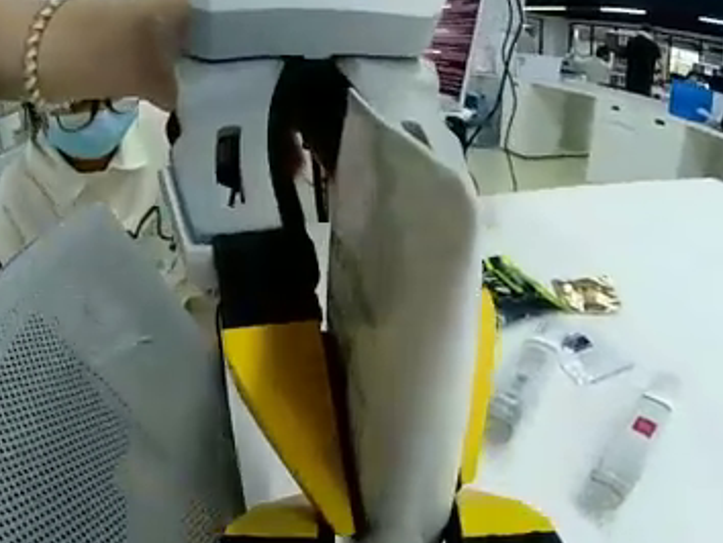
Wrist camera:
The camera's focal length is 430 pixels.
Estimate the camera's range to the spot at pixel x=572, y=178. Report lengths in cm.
~315.1 cm

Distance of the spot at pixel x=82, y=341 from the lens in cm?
~22.4 cm

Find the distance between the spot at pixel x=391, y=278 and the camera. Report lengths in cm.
~6.2 cm

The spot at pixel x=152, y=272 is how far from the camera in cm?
~32.5 cm

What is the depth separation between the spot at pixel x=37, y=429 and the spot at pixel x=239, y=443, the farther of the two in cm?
~10.8 cm

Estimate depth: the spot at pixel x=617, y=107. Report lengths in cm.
~241.9 cm

